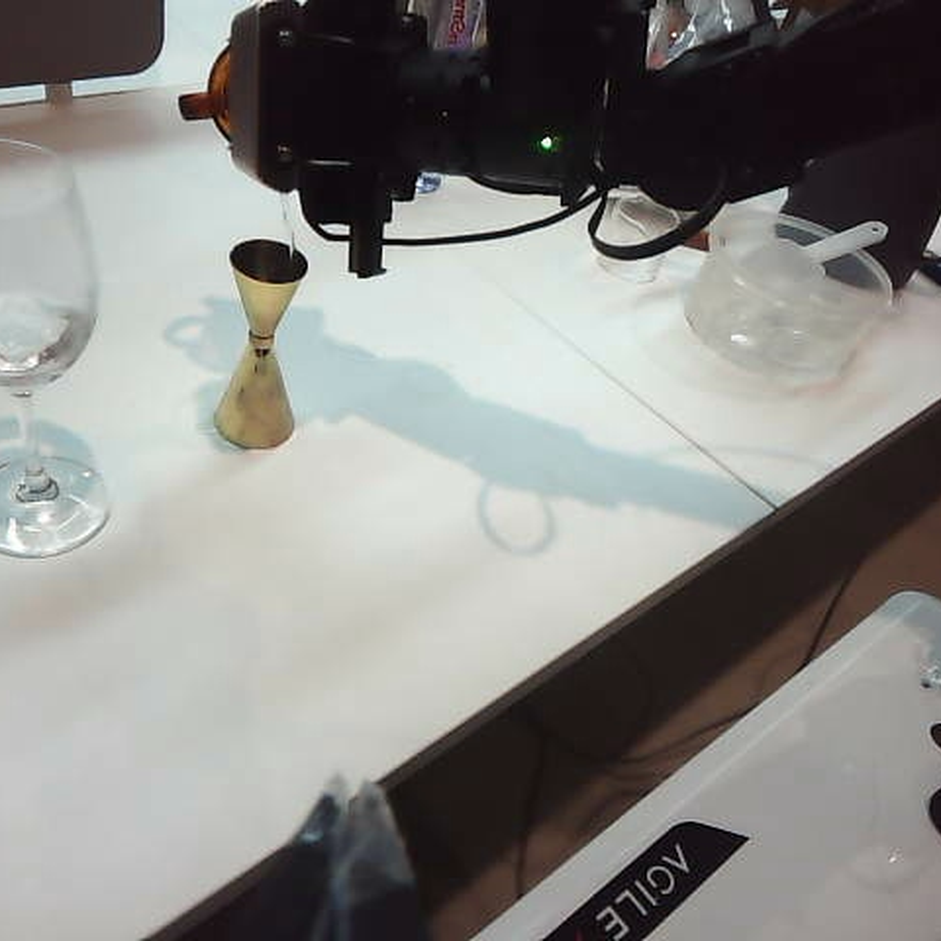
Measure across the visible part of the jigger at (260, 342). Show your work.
Physical size ≈ 13.2 cm
Edge pixels: (251, 448), (269, 241)
Size in pixels = √((269 - 251)² + (448 - 241)²) = 208 px
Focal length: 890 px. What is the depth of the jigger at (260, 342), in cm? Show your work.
Distance from the camera = focal length · physical size / size in pixels = 890 · 13.2 / 208 = 56.5 cm
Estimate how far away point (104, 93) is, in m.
0.87
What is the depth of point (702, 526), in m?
0.60
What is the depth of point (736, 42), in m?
0.39
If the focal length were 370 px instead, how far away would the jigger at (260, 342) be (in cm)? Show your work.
Distance from the camera = focal length · physical size / size in pixels = 370 · 13.2 / 208 = 23.5 cm
